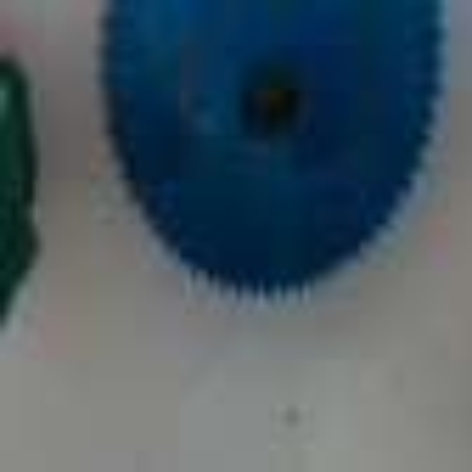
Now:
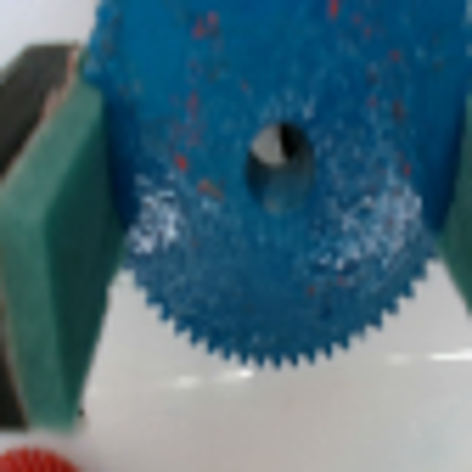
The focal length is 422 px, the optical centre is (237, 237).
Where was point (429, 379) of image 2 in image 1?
out of view
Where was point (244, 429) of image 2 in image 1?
out of view
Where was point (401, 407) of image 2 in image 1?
out of view
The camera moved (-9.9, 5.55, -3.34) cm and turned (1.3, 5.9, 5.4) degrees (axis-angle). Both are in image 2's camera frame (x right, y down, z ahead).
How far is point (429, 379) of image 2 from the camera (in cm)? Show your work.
In image 1: out of view, so can't triangulate
Estimated depth: about 30.2 cm
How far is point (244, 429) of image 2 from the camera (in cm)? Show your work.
In image 1: out of view, so can't triangulate
Estimated depth: about 29.9 cm
